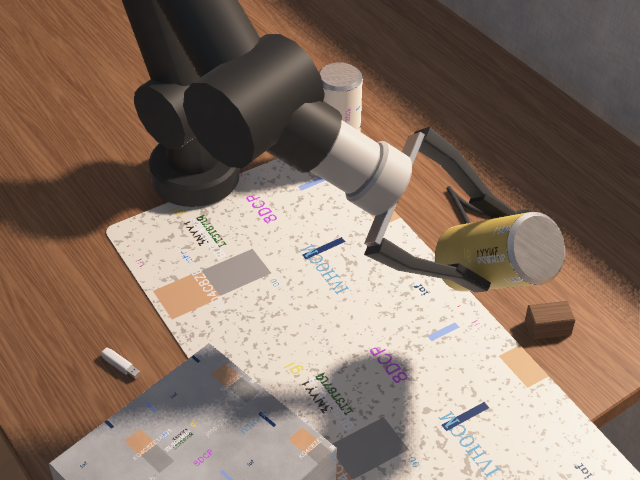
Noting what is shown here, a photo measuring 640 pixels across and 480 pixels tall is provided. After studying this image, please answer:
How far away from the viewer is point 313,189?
130.9 centimetres

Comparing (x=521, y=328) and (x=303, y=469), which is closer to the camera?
(x=303, y=469)

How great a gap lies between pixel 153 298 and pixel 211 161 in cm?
18.7

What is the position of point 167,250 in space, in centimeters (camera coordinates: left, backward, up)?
(17.4, -123.9, -1.2)

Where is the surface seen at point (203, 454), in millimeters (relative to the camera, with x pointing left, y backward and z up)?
(105, -973, -192)

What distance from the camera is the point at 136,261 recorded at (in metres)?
1.227

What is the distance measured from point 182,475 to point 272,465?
0.262 feet

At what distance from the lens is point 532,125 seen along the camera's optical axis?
139.5cm

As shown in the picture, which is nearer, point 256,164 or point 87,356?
point 87,356

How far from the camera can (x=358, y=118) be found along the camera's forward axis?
127.9 cm

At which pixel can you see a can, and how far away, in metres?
(505, 250), 0.962 metres

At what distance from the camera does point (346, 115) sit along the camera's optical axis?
1.260 meters

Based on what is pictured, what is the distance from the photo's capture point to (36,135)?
138.0cm

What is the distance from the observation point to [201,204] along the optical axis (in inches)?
50.45

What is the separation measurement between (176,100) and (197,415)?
363mm

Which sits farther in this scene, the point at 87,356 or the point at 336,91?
the point at 336,91

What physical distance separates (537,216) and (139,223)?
50.2 cm

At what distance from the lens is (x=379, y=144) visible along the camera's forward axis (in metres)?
0.962
